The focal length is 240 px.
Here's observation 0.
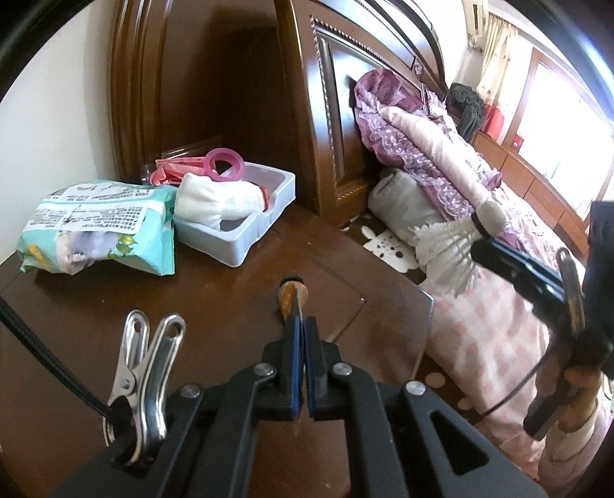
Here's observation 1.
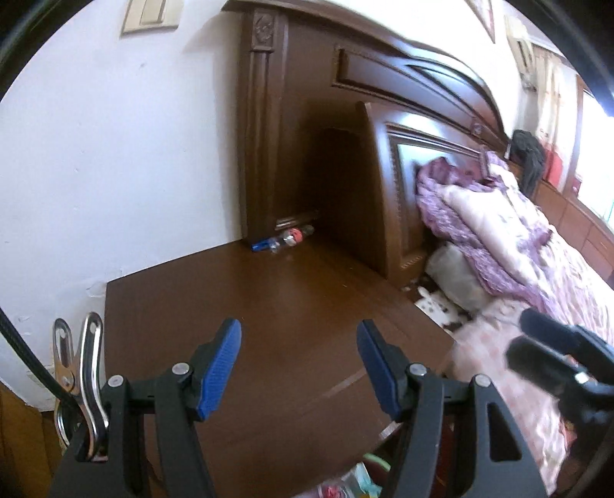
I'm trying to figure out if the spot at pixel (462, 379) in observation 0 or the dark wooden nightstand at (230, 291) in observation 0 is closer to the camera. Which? dark wooden nightstand at (230, 291) in observation 0
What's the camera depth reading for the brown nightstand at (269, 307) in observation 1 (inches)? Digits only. 12.9
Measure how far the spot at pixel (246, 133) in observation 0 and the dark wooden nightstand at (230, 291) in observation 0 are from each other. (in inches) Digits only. 9.1
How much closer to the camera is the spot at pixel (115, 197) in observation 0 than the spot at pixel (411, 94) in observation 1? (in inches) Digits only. 10.3
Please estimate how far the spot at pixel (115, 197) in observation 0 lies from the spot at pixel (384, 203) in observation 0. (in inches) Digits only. 14.2
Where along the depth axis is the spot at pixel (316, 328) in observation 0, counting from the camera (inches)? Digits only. 4.2
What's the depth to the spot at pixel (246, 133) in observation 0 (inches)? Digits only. 11.4
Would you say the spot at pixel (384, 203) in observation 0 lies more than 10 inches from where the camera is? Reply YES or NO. YES
